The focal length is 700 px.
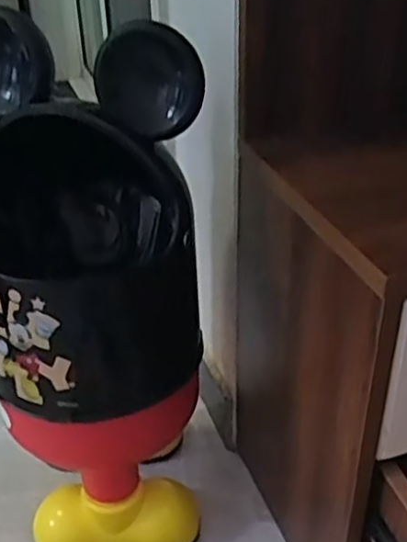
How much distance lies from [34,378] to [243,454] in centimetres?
37.0

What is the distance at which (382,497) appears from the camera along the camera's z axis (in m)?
0.620

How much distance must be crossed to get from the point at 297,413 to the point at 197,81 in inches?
13.78

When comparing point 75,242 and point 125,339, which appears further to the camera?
point 75,242

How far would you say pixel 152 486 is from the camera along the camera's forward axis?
0.823 metres

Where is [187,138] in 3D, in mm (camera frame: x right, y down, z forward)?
(-18, -160, 882)

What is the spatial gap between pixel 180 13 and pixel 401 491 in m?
0.602

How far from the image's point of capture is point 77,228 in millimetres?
828

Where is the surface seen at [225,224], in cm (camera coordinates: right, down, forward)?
(2.7, -5.3, 84.0)

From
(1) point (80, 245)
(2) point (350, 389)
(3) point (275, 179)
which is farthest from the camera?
(1) point (80, 245)

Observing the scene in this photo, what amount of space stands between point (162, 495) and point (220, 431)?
0.187 m

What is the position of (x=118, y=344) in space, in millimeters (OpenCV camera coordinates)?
(-91, 80, 747)

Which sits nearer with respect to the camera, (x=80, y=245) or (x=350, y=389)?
(x=350, y=389)

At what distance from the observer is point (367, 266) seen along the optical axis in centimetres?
50.9

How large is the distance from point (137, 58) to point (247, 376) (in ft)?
1.431

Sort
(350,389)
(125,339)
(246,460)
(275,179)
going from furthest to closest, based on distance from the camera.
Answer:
(246,460) > (125,339) > (275,179) > (350,389)

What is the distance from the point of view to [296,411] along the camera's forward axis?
733 mm

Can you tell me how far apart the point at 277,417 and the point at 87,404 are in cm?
21.5

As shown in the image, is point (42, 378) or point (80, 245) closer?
point (42, 378)

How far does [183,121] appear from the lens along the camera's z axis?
2.021 feet

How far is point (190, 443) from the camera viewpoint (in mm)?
1032

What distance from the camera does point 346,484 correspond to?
62.3 centimetres

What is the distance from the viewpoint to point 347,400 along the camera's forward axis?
0.597 meters
